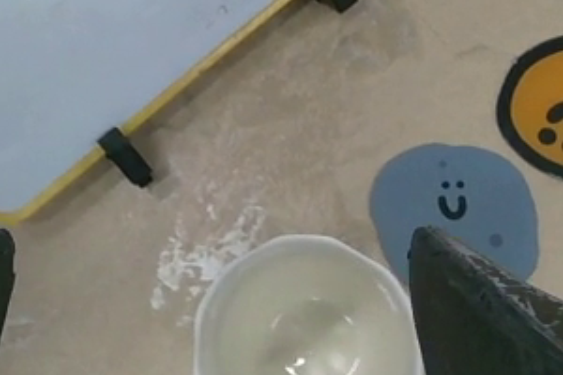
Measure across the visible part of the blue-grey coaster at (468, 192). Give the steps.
Real size ≈ 8.5 cm
Edge pixels: (370, 213), (535, 210)
Size in pixels = √((535 - 370)² + (213 - 210)²) = 165 px
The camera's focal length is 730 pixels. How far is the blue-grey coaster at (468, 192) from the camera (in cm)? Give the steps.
Distance = focal length × real size / size in pixels = 730 × 8.5 / 165 = 37.6 cm
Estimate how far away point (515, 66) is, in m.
0.402
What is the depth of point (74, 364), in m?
0.390
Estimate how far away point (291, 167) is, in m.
0.404
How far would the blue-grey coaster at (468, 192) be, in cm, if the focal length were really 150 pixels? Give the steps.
Distance = focal length × real size / size in pixels = 150 × 8.5 / 165 = 7.7 cm
